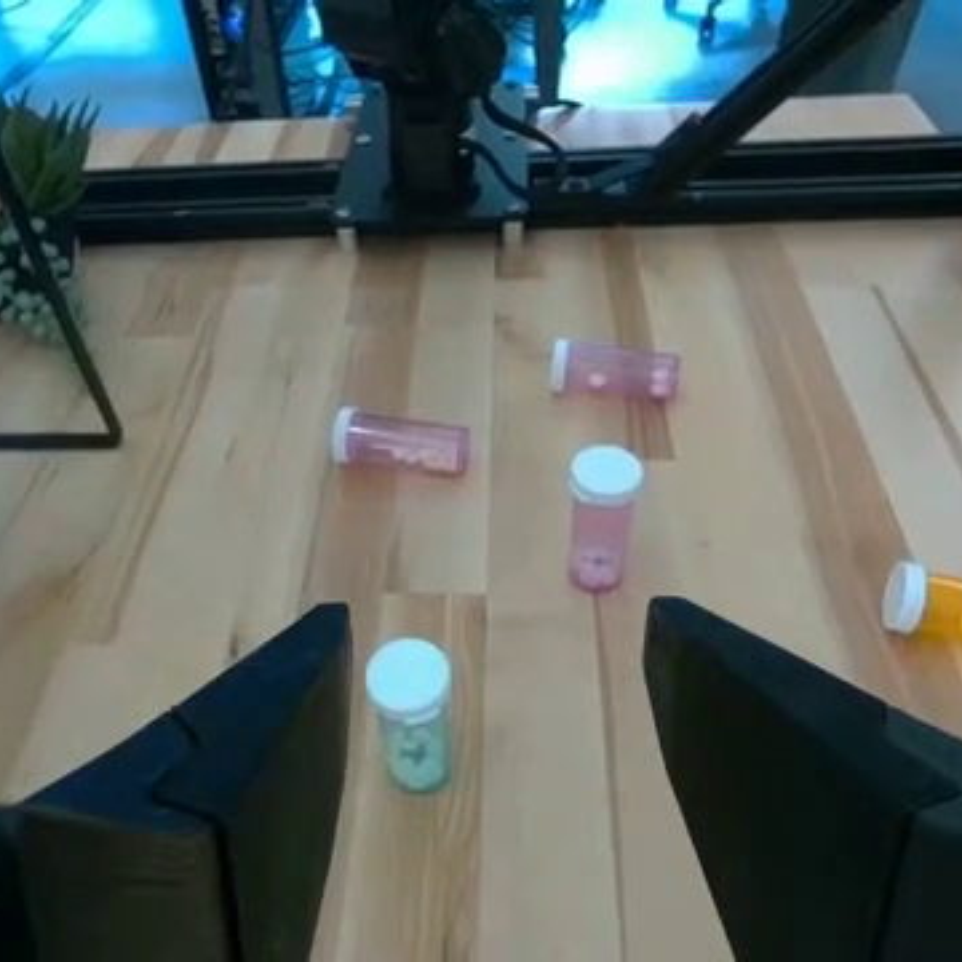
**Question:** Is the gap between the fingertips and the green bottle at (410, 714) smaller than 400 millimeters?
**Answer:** yes

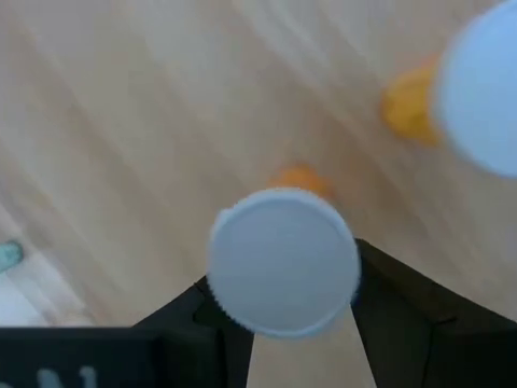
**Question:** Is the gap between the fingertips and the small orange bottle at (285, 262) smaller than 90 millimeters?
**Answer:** yes

